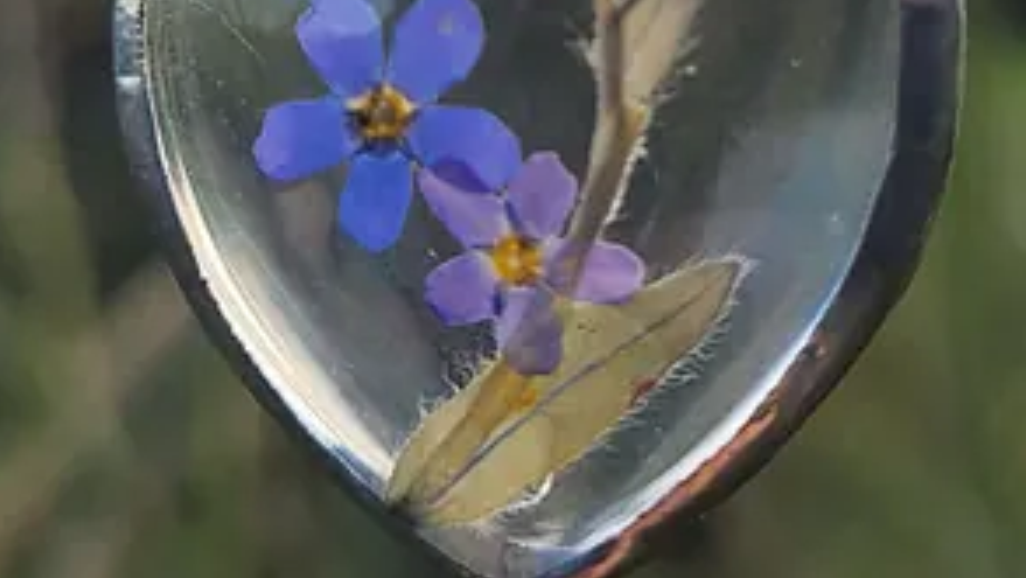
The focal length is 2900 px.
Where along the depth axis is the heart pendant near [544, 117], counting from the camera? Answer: 9.4 cm
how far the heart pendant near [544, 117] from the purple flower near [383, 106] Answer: 0.5 cm
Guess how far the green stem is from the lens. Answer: 9.4 cm
